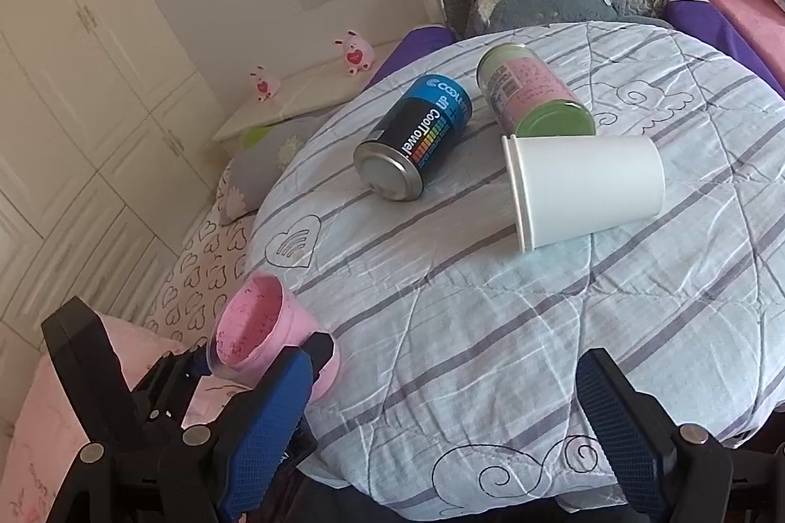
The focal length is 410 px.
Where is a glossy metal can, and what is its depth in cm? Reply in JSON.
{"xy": [422, 126], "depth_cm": 31.7}
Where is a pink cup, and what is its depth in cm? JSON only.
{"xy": [261, 321], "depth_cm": 24.0}
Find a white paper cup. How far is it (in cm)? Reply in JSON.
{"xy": [571, 185], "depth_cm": 21.4}
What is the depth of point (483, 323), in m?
0.236
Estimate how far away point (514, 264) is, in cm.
25.8
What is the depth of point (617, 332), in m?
0.200
